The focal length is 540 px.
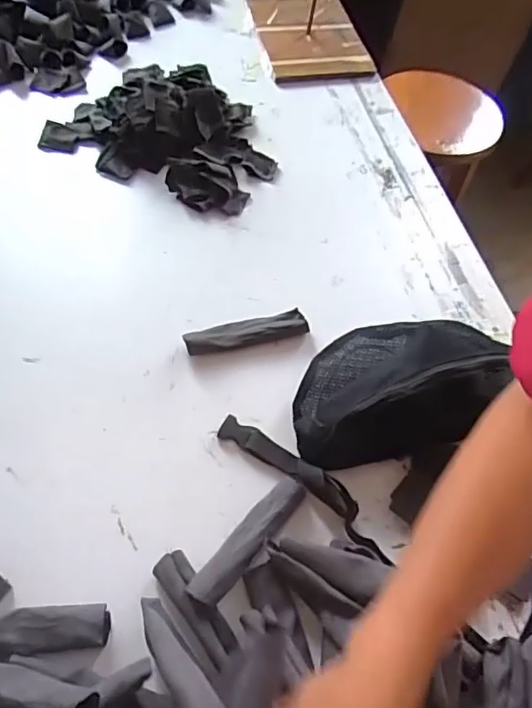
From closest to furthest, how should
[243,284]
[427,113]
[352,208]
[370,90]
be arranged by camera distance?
1. [243,284]
2. [352,208]
3. [370,90]
4. [427,113]

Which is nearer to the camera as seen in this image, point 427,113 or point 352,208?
point 352,208

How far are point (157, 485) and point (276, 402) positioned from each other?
16.2cm

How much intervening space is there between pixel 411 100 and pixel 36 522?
1247 mm

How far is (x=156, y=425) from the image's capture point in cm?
57.8

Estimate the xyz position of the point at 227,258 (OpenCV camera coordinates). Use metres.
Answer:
(-0.054, -0.126, 0.720)

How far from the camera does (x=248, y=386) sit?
0.620 m

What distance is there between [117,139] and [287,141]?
0.867 ft

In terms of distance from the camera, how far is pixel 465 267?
0.774 meters

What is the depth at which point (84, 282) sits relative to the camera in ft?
2.185

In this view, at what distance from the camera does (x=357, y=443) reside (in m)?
0.563

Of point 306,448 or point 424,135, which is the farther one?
point 424,135

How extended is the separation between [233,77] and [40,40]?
1.047ft

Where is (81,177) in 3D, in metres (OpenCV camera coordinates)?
(-0.271, -0.257, 0.768)

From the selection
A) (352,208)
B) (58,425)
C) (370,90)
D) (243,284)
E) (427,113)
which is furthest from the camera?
(427,113)

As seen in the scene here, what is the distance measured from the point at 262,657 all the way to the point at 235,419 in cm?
27.6

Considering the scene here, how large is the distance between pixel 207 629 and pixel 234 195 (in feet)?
1.835

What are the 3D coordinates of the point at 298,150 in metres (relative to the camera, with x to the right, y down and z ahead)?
(0.045, -0.316, 0.863)

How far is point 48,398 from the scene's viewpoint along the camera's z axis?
22.68 inches

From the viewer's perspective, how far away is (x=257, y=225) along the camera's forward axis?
75.8cm

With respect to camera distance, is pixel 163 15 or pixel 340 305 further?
pixel 163 15

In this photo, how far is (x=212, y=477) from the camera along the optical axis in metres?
0.557

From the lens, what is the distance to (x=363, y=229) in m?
0.785
